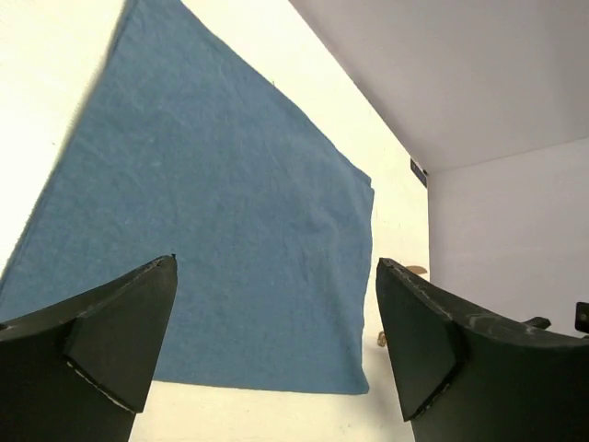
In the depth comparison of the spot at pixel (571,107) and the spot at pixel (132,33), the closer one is the spot at pixel (132,33).
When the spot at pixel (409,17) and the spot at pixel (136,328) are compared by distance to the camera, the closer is the spot at pixel (136,328).
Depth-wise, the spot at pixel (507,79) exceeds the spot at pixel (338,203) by 0.108 metres.
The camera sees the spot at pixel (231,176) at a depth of 0.399 metres.
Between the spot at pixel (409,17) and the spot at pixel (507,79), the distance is 0.242 metres.
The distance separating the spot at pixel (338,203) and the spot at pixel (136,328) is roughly 0.474 metres.
